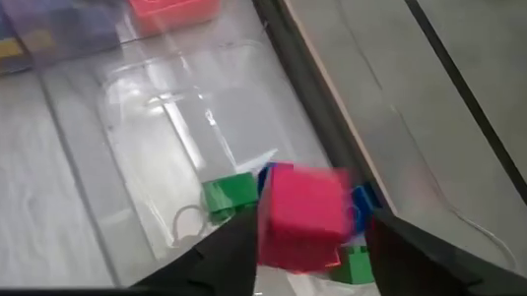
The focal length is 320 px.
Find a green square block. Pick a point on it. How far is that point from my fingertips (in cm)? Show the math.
Where the fingertips would meet: at (308, 227), depth ≈ 10.9 cm
Green square block: at (351, 273), depth ≈ 20.8 cm
Forward = object depth - fingertip depth = 20.8 - 10.9 = 9.9 cm
Right of the fingertips ≈ 3.7 cm
Down from the fingertips ≈ 4.8 cm
Straight-line distance = √(forward² + right² + down²) = √(9.9² + 3.7² + 4.8²) = 11.6 cm
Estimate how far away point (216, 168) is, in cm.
23.7
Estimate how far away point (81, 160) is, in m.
0.215
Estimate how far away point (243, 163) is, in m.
0.244
